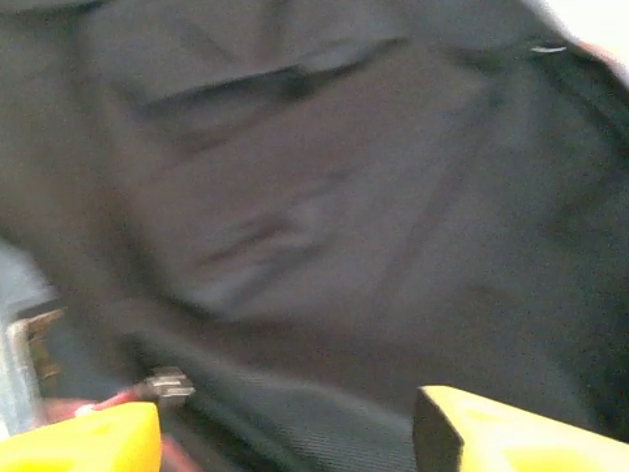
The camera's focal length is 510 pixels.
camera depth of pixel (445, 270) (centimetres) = 26.2
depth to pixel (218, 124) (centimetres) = 22.8
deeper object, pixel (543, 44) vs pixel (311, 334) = pixel (543, 44)
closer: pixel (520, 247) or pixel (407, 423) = pixel (407, 423)
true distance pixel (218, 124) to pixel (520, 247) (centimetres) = 17.3
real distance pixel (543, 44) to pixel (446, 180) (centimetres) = 11.5
